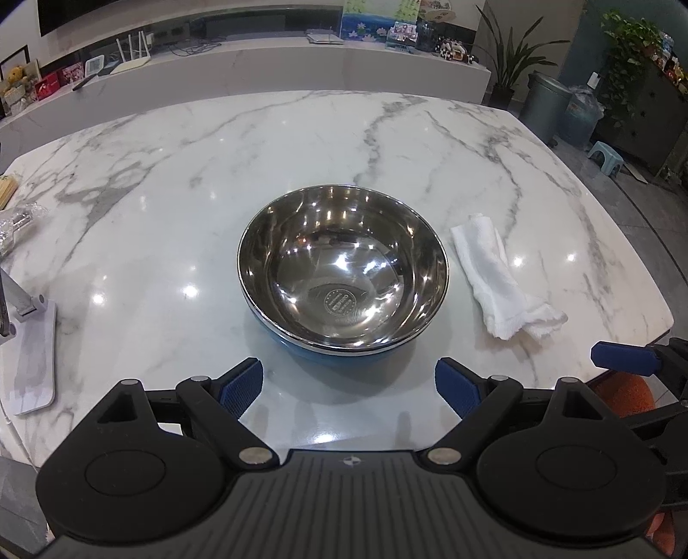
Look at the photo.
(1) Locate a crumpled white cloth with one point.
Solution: <501, 280>
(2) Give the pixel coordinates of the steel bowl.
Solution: <344, 267>
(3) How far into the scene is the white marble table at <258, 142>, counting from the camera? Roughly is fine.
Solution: 37 cm.
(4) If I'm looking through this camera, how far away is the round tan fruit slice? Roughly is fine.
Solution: No round tan fruit slice in view, so I can't say.
